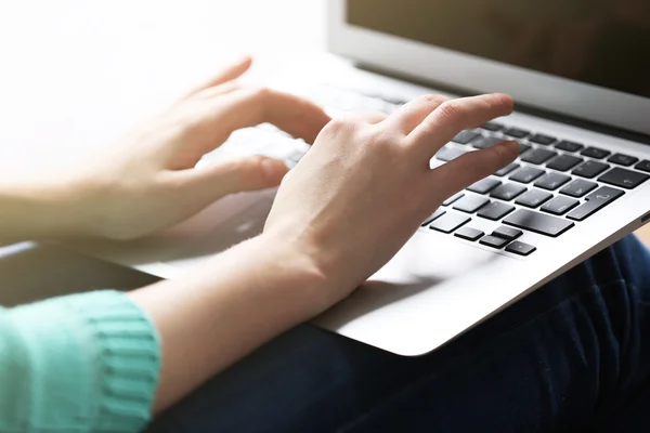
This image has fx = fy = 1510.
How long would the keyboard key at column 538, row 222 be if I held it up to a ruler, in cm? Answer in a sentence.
That's around 3.7cm.
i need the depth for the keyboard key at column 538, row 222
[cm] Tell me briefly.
Around 84.0cm.
